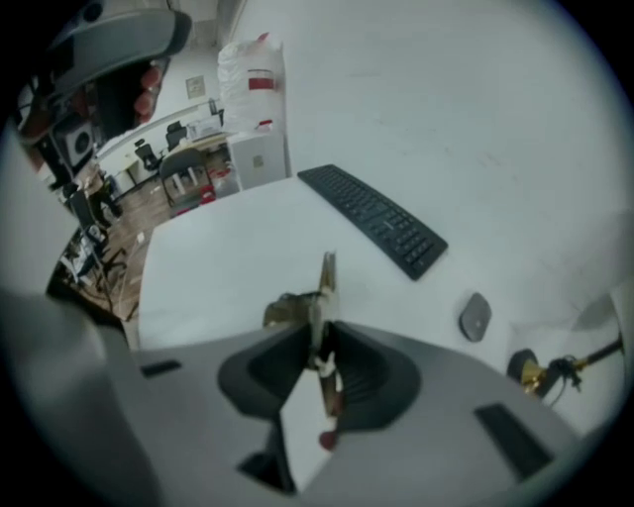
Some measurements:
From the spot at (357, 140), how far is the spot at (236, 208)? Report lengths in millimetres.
381
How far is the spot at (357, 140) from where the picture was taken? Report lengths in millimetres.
363
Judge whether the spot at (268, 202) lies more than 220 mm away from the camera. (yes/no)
Yes
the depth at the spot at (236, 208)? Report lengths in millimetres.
348
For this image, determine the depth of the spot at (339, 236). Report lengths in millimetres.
297
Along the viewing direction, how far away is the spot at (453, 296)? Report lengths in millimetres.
213
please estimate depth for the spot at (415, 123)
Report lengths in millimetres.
218
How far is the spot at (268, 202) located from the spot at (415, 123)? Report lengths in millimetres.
383
